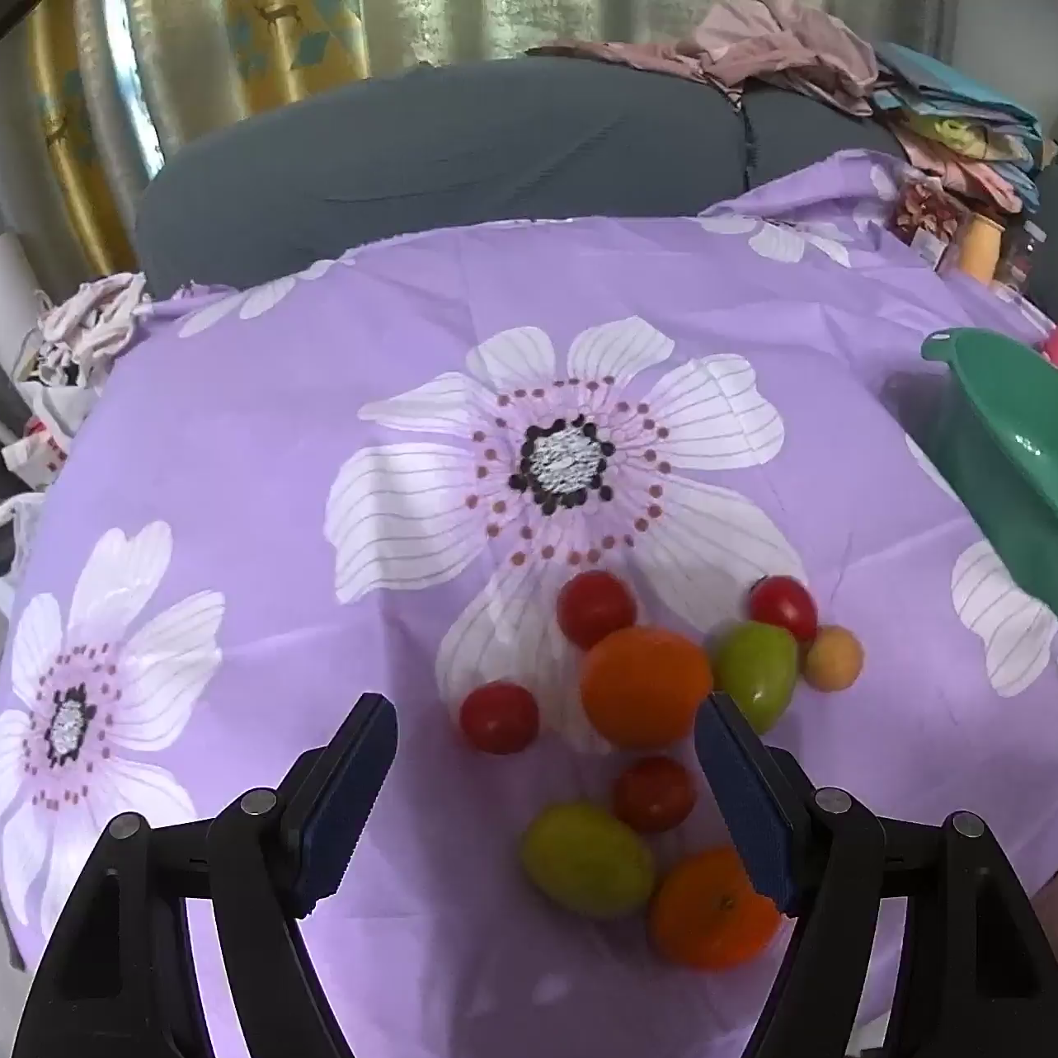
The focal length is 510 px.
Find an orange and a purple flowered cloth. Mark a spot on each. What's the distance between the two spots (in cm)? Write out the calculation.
Orange: at (646, 679), depth ≈ 15.6 cm
Purple flowered cloth: at (345, 478), depth ≈ 21.8 cm
Gap across the image ≈ 14.6 cm
Depth gap = 21.8 - 15.6 = 6.2 cm
Distance = √(gap across the image² + depth gap²) = √(14.6² + 6.2²) = 15.9 cm
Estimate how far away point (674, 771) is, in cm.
15.4
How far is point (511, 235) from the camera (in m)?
0.415
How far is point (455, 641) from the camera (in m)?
0.194
